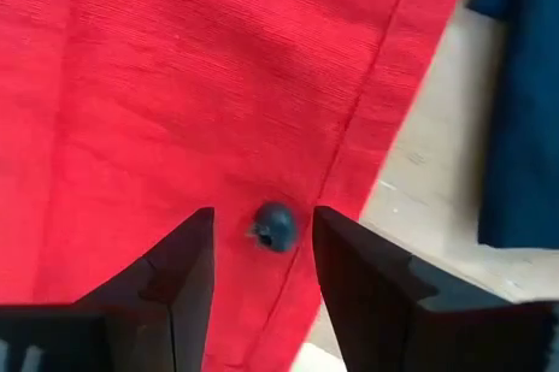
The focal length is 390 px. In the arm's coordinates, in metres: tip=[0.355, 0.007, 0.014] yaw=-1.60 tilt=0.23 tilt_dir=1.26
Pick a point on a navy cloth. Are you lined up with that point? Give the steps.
Navy cloth: at (545, 95)
Where the gripper would land: (275, 203)
Error right in the image ≈ 0.070 m
Error up in the image ≈ 0.035 m
Image right, in the arm's axes = (cos(yaw), sin(yaw)) = (cos(-1.60), sin(-1.60)) = (-0.029, -1.000)
Image up, in the arm's axes = (-sin(yaw), cos(yaw)) = (1.000, -0.029)
Move = error right · image right + error up · image up = 0.070 · (-0.029, -1.000) + 0.035 · (1.000, -0.029) = (0.033, -0.071) m
New position = tip + move = (0.355, 0.007) + (0.033, -0.071) = (0.388, -0.064) m
Length of the move = √(0.033² + (-0.071)²) = 0.078 m
Lined up (within 0.02 m)? 0.078 ≥ 0.02, so no
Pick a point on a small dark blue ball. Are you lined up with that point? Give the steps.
Small dark blue ball: at (274, 225)
Where the gripper would land: (275, 203)
Error right in the image ≈ 0.000 m
Error up in the image ≈ -0.007 m
Image right, in the arm's axes = (cos(yaw), sin(yaw)) = (cos(-1.60), sin(-1.60)) = (-0.029, -1.000)
Image up, in the arm's axes = (-sin(yaw), cos(yaw)) = (1.000, -0.029)
Move = error right · image right + error up · image up = 0.000 · (-0.029, -1.000) + (-0.007) · (1.000, -0.029) = (-0.007, 0.000) m
New position = tip + move = (0.355, 0.007) + (-0.007, 0.000) = (0.348, 0.007) m
Length of the move = √((-0.007)² + 0.000²) = 0.007 m
Lined up (within 0.02 m)? 0.007 < 0.02, so yes
